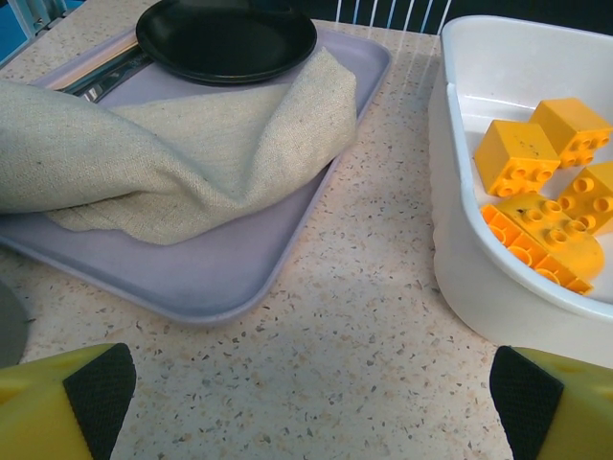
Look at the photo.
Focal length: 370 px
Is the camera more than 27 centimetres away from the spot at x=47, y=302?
No.
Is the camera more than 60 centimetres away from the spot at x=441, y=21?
No.
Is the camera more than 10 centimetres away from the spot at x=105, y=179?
Yes.
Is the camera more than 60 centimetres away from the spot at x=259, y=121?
No.
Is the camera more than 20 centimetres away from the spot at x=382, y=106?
Yes.
